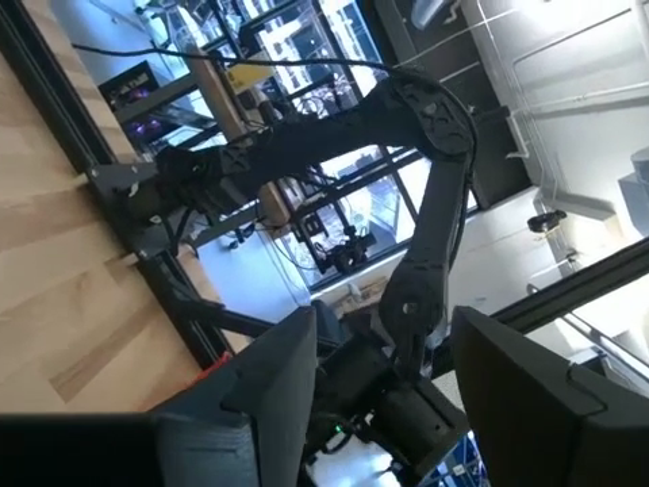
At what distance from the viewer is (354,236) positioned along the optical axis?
2.02m

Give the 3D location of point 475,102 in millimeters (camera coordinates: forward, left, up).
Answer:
(4662, -1641, 1533)

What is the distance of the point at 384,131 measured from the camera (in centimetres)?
49.7

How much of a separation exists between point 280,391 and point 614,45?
3781 mm

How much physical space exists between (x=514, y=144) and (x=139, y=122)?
423.2cm

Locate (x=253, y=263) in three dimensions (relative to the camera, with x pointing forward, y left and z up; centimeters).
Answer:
(374.6, 59.1, -16.7)

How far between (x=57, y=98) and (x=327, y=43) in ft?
13.27

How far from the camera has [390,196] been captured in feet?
12.37

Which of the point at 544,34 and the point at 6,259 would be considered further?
the point at 544,34

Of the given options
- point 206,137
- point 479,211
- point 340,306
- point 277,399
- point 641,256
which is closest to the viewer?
point 277,399

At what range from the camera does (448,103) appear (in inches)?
18.18

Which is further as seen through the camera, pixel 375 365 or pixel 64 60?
pixel 64 60

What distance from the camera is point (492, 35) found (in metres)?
4.35

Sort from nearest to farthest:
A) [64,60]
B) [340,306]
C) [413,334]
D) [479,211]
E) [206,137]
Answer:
[413,334] < [64,60] < [206,137] < [340,306] < [479,211]

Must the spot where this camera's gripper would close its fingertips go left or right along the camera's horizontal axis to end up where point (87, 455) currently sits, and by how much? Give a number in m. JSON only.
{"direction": "left", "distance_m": 0.035}

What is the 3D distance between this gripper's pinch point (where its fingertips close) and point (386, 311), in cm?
28.6

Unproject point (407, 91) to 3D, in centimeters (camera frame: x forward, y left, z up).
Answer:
(47.3, -9.1, 16.5)

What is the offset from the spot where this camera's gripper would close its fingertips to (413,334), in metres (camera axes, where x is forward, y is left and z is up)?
(0.266, -0.060, -0.059)

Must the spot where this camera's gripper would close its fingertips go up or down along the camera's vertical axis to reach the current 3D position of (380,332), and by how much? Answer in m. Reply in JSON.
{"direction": "down", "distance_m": 0.059}

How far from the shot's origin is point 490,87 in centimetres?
464.2

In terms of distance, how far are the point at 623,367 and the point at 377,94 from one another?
12.111 ft

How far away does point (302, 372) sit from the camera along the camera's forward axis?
0.08 m

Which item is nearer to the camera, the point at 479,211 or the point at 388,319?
the point at 388,319

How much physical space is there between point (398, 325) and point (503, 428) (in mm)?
310

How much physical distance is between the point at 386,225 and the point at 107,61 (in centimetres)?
240.1

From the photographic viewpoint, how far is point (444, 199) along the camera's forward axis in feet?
1.41

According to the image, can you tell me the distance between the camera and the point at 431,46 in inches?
175.80
